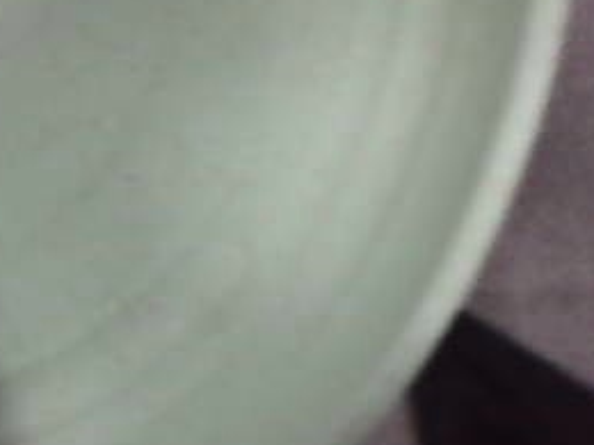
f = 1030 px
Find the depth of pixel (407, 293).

Roughly 4.4 in from the viewpoint.

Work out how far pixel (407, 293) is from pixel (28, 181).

2.3 in

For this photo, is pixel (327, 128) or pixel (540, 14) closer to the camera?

Pixel (540, 14) sits closer.

